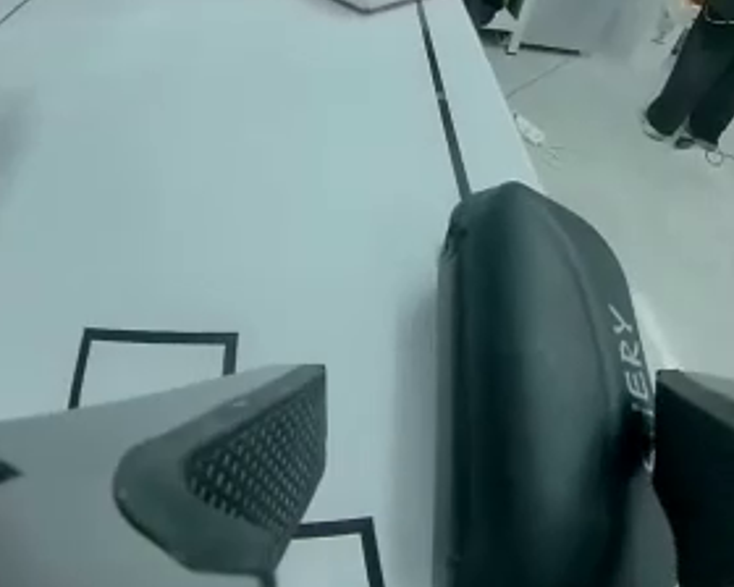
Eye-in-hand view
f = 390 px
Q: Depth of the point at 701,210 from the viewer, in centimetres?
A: 122.6 centimetres
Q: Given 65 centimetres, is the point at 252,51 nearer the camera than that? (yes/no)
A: yes
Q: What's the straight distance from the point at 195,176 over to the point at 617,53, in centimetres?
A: 258.2 centimetres
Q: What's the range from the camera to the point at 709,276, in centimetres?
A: 108.8 centimetres
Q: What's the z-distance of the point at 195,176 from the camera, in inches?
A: 8.1 inches
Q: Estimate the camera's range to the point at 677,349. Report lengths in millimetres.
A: 985 millimetres
